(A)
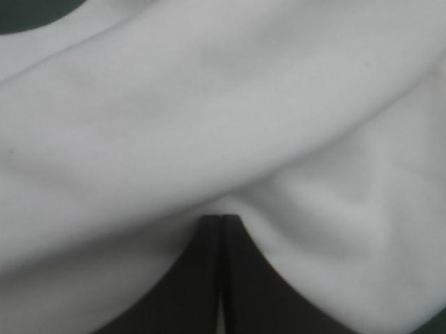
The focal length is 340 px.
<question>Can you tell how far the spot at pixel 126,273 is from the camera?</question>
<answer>about 10.9 centimeters</answer>
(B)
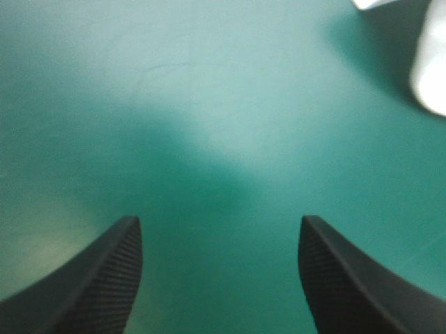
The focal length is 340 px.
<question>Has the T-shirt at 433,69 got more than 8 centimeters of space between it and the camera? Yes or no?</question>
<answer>yes</answer>
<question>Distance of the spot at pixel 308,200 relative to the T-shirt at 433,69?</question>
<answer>about 10.0 centimeters</answer>
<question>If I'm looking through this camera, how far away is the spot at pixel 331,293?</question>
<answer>about 9.2 centimeters</answer>
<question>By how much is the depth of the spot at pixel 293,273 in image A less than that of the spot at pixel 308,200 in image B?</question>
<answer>8.2 centimeters</answer>
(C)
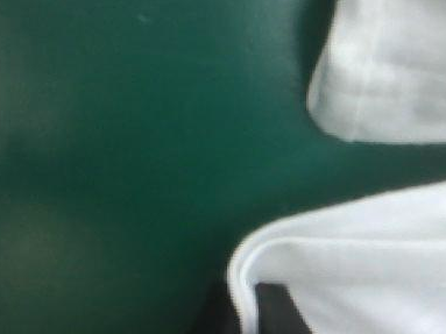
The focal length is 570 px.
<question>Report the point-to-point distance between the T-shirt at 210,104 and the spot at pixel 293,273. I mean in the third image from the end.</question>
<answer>about 6.3 centimeters</answer>
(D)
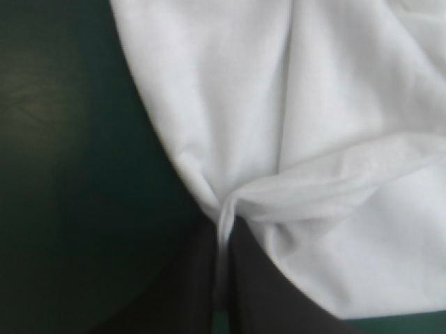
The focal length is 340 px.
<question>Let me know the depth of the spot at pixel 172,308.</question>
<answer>about 6.6 centimeters</answer>
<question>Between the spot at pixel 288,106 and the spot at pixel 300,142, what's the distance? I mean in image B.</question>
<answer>about 2.2 centimeters</answer>
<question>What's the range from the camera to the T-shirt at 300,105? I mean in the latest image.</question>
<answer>about 10.9 centimeters</answer>
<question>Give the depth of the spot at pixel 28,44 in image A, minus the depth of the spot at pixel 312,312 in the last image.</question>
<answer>4.9 centimeters</answer>
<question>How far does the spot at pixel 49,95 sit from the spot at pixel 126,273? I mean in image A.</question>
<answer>about 5.9 centimeters</answer>
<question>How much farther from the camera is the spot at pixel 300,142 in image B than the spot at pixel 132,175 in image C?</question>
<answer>8.9 centimeters</answer>
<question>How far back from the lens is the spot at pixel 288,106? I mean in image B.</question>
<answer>about 19.2 centimeters</answer>
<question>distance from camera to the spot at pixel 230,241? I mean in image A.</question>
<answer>about 9.6 centimeters</answer>
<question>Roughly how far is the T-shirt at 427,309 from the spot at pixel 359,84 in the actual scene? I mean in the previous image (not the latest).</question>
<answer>about 5.0 centimeters</answer>
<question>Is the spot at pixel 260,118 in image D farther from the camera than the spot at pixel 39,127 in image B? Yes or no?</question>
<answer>no</answer>
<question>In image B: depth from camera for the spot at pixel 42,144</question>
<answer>about 17.6 centimeters</answer>
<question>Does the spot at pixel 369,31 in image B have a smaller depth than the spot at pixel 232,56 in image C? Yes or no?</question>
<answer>no</answer>
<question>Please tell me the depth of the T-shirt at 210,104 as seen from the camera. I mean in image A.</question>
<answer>about 10.2 centimeters</answer>
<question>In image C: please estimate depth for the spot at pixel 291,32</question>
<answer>about 9.8 centimeters</answer>
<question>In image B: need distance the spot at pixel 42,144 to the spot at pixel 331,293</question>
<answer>about 15.1 centimeters</answer>
